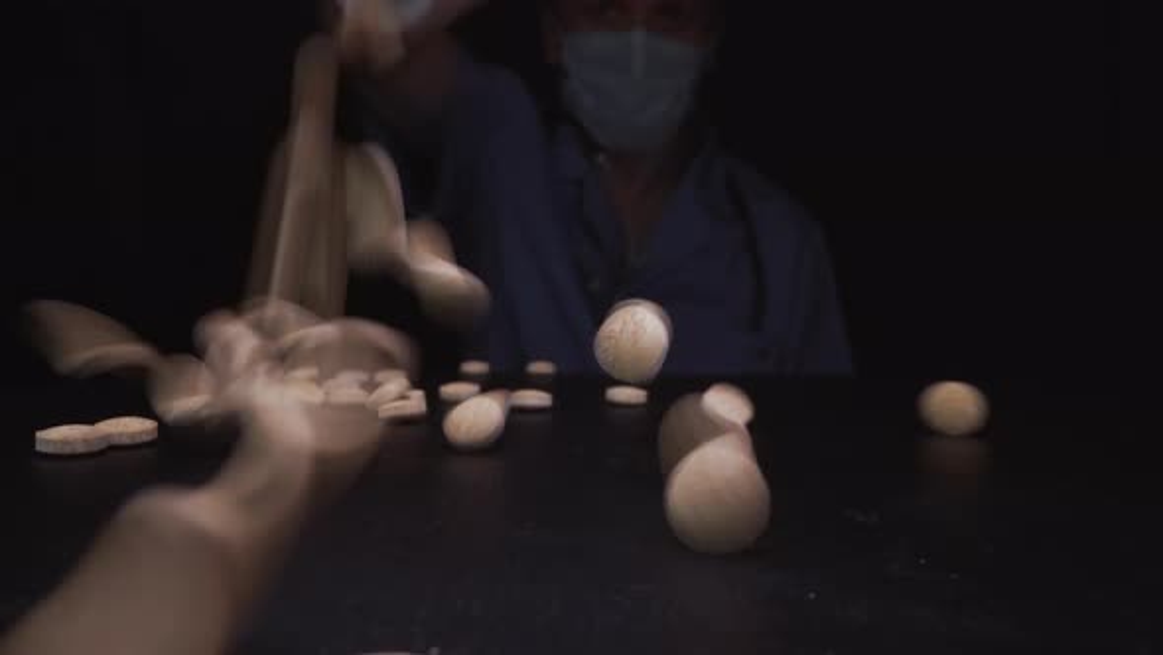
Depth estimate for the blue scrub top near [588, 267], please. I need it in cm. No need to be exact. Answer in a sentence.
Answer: Looking through the camera, the blue scrub top near [588, 267] is about 167 centimetres away.
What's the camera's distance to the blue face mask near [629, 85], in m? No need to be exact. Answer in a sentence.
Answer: The camera is separated from the blue face mask near [629, 85] by 1.60 metres.
